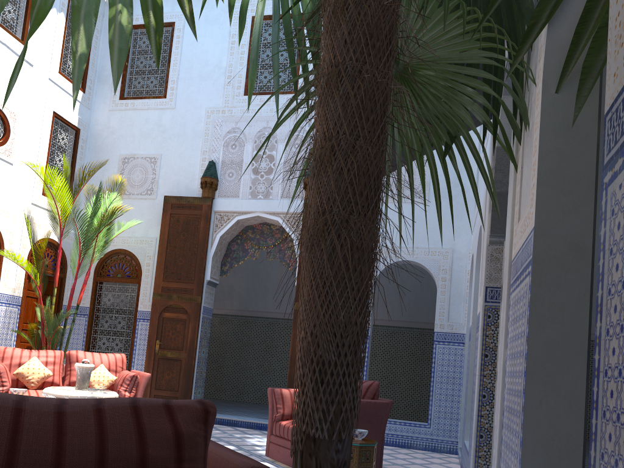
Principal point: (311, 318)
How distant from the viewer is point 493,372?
305cm

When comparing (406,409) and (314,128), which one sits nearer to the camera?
(314,128)

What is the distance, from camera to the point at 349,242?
38.4 inches

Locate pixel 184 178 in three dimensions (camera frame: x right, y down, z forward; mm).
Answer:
(-1485, -1630, 6239)

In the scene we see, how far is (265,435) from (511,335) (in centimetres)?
395

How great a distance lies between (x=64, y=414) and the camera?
34.9 inches

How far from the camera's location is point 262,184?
600 cm

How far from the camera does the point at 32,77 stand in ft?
18.6

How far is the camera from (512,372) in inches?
67.2

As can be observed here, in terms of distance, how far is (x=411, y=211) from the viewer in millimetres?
5581

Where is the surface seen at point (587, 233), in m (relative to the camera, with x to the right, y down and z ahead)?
(0.74, -0.23, 1.44)

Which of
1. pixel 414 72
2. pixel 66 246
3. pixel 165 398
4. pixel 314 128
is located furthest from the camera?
pixel 66 246

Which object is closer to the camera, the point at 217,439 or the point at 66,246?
the point at 217,439

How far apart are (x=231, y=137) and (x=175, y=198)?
0.95 metres

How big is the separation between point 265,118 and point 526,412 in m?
5.40

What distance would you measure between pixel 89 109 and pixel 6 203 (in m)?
1.84

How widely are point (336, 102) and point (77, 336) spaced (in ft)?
19.9

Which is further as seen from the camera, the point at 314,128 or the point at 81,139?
the point at 81,139

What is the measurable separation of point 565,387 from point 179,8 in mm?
6829

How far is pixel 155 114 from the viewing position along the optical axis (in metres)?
6.42

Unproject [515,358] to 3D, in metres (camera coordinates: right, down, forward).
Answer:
(0.63, 0.13, 1.66)

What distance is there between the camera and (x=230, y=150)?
6.13 meters

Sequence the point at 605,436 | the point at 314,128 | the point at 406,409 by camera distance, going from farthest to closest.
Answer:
the point at 406,409
the point at 314,128
the point at 605,436
